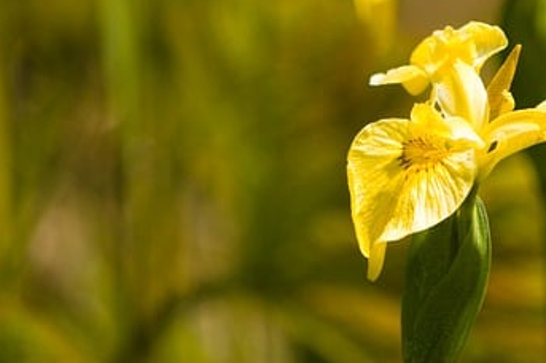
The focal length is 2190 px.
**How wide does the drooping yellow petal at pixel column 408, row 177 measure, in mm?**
35

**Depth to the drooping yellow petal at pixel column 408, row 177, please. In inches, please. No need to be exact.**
19

